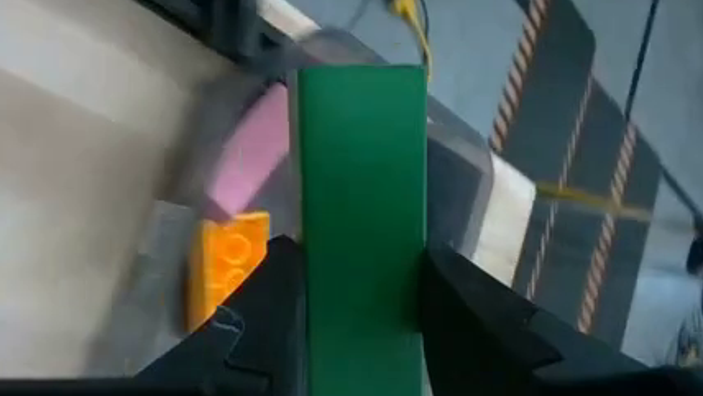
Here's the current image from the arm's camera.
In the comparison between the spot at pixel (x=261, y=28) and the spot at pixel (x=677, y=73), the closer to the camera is the spot at pixel (x=261, y=28).
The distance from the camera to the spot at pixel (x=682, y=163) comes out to 300.9 cm.
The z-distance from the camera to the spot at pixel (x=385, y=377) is 10.2 cm.
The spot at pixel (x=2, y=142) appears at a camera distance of 19.9 cm.
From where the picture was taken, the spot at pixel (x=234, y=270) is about 24.5 cm away.
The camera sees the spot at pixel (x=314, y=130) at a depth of 9.3 cm.
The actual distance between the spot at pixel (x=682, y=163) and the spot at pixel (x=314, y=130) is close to 343.6 cm.
